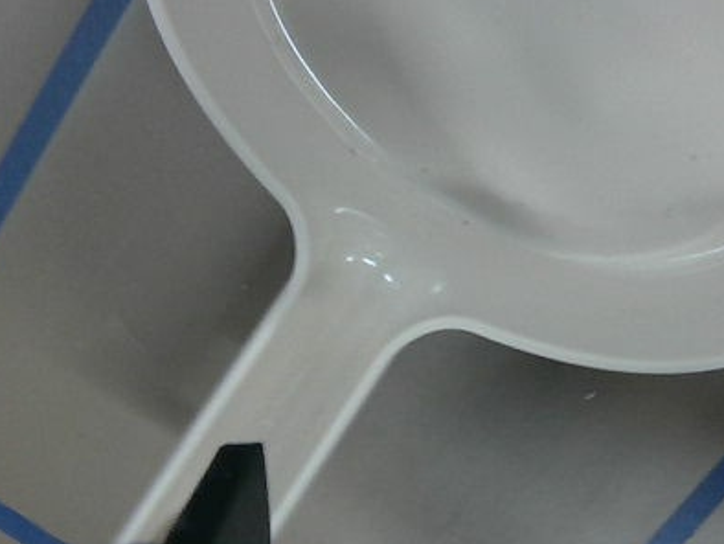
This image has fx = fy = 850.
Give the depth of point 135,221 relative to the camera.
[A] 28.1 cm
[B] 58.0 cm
A

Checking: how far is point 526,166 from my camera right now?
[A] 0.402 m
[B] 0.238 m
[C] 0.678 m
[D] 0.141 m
B

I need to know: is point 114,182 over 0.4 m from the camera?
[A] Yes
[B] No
B

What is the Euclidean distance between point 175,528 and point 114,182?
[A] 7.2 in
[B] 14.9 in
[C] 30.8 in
A

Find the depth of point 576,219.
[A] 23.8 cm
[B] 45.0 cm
A

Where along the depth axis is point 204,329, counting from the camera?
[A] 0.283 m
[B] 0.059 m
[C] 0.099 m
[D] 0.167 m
A

